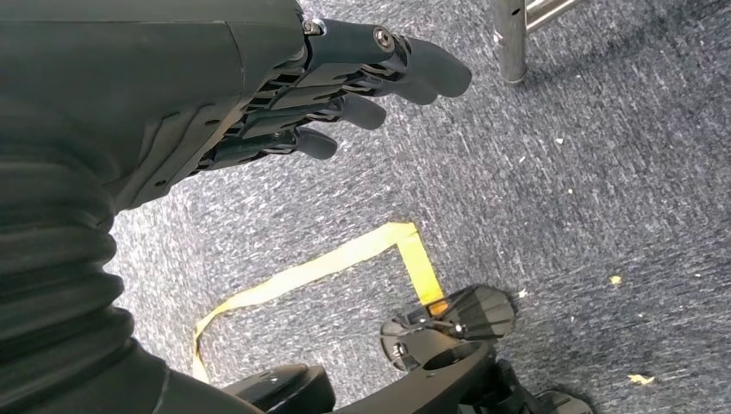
does the spot at [560, 269] sit closer to the lens than the spot at [420, 145] does
(yes/no)
Yes.
Depth to the spot at [220, 284], please. Roughly is fine. Tell me briefly.
69 centimeters, roughly.
Compute the depth of the metal leg at [509, 34] in camera coordinates. Roughly is fine. Answer in a sentence.
I'd estimate 37 centimeters.
Say the depth of the spot at [281, 347]. Roughly is fine. Answer in a sentence.
It's about 64 centimeters away.
Please report the distance between the lens and the spot at [707, 388]. Roughly is fine. Tell me briefly.
Around 43 centimeters.
Find the real distance, not the image one, between the spot at [281, 347] and the metal leg at [509, 34]. Roughly is fine. Tell me briefly.
Just about 57 centimeters.
